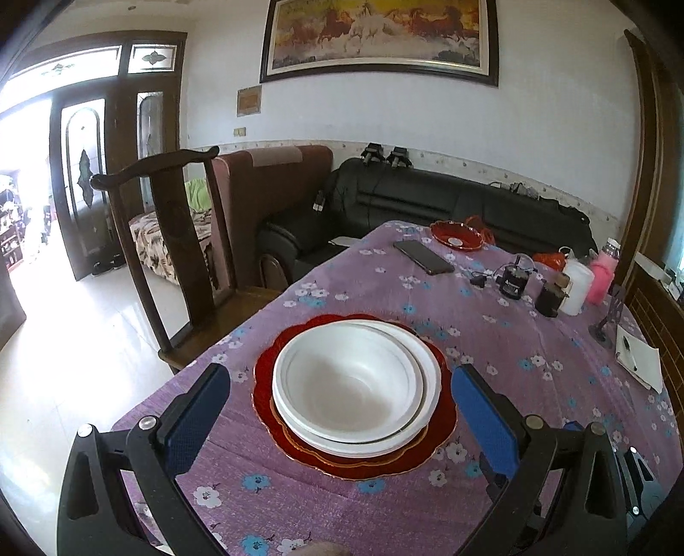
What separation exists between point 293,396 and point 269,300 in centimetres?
69.6

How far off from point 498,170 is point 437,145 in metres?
0.45

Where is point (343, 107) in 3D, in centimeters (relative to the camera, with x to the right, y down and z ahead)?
(2.1, -133.7, 161.8)

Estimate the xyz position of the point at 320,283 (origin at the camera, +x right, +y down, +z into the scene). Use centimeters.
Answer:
(-3.4, -0.7, 44.7)

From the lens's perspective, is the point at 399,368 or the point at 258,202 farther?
the point at 258,202

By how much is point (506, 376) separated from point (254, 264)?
1.42m

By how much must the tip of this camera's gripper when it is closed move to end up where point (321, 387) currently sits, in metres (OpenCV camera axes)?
(-0.020, 0.065, 0.120)

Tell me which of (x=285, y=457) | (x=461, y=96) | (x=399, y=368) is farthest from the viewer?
(x=461, y=96)

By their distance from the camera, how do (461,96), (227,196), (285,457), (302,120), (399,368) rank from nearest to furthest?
(285,457)
(399,368)
(227,196)
(461,96)
(302,120)

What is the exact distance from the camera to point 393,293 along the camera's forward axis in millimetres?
450

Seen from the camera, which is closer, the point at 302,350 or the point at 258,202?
the point at 302,350

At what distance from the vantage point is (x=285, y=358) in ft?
0.76

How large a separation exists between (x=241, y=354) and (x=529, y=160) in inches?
74.51

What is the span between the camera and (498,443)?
0.204ft

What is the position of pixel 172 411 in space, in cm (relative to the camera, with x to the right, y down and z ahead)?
(-5.6, 4.1, 6.7)

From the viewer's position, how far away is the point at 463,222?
4.535 ft

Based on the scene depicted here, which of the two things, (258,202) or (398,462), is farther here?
(258,202)

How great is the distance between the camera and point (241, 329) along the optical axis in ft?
1.13

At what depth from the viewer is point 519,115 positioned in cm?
112.7

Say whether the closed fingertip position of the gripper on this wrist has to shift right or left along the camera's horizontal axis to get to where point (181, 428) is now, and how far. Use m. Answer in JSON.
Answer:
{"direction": "left", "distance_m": 0.050}

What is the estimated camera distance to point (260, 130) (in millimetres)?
1988

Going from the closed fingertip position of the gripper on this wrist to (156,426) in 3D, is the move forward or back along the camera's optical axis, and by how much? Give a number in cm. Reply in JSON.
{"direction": "back", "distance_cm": 7.2}

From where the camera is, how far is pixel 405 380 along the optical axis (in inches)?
9.13

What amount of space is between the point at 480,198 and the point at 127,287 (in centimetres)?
268.2

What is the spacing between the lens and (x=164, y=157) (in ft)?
1.67

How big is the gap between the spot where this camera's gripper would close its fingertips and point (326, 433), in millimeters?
84

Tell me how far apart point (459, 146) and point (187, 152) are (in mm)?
1587
